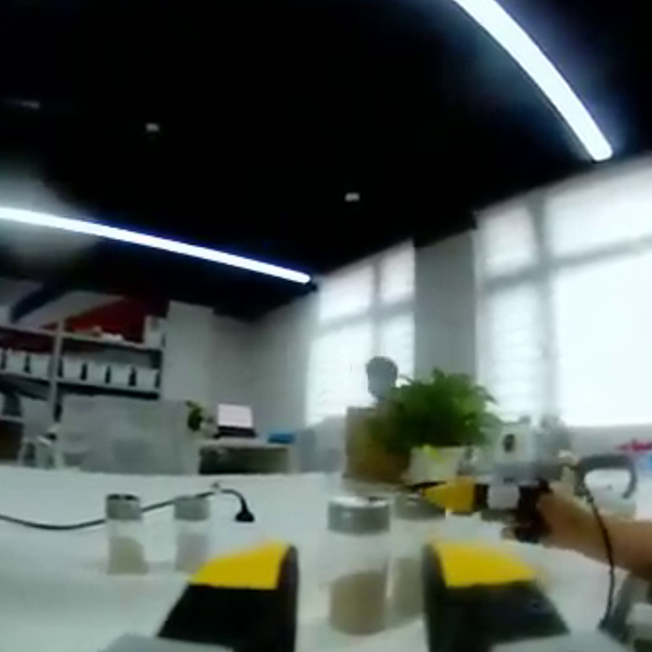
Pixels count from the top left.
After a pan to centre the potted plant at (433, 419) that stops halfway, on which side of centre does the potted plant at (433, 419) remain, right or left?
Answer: right
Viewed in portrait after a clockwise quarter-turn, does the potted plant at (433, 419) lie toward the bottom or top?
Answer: bottom
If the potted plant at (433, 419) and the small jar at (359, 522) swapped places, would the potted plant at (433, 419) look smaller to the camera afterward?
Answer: no
